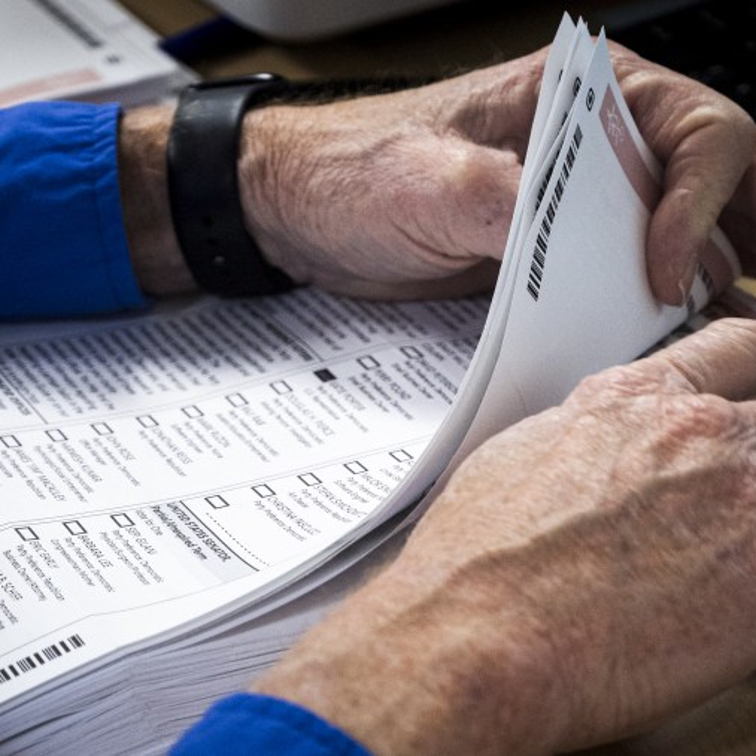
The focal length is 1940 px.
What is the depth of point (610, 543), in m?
0.432
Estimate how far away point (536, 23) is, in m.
0.690
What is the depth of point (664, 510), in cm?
43.8
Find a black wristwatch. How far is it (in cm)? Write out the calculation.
Pixel: (218, 187)
Edges: (212, 82), (224, 294)
Span in the image = √((224 − 212)² + (294 − 82)²) = 212 px
Real span ≈ 6.3 cm
Distance from the camera = focal length × real span / span in the image = 1940 × 6.3 / 212 = 57.7 cm
